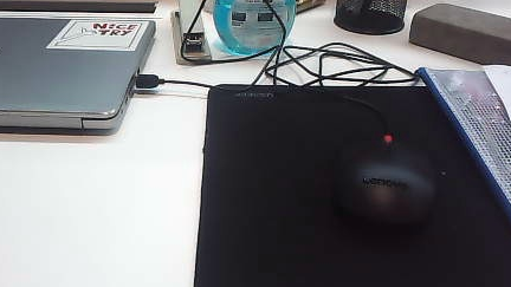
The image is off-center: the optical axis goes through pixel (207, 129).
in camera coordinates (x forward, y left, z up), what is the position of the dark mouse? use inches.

(13.0, -4.3, -1.3)

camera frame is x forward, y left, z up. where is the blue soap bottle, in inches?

(22.3, -1.8, 4.1)

